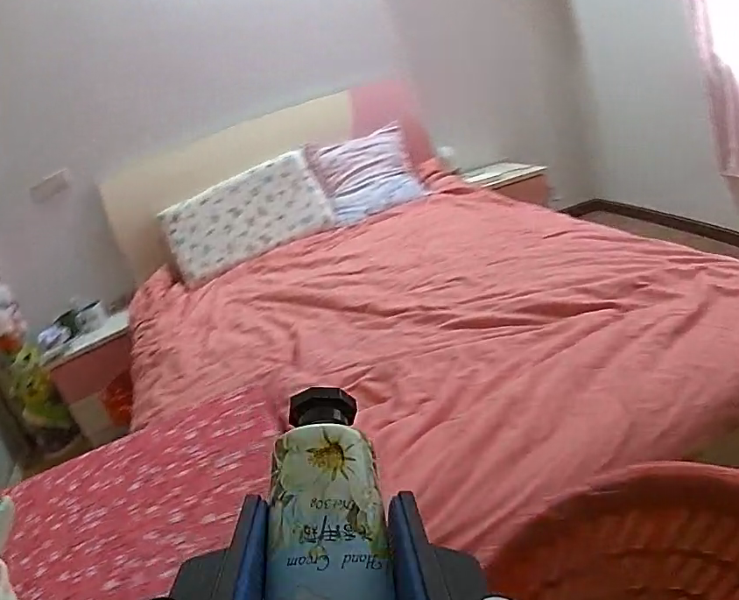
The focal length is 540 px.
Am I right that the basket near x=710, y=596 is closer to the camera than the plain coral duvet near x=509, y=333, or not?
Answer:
Yes.
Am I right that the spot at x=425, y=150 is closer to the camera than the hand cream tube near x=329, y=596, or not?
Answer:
No.
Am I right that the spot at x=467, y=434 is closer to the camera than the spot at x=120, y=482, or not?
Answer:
No.
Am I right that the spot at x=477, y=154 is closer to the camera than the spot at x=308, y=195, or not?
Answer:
No.
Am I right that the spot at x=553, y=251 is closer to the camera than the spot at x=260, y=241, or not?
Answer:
Yes.
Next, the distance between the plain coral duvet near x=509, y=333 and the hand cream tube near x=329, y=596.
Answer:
Approx. 3.3 ft.
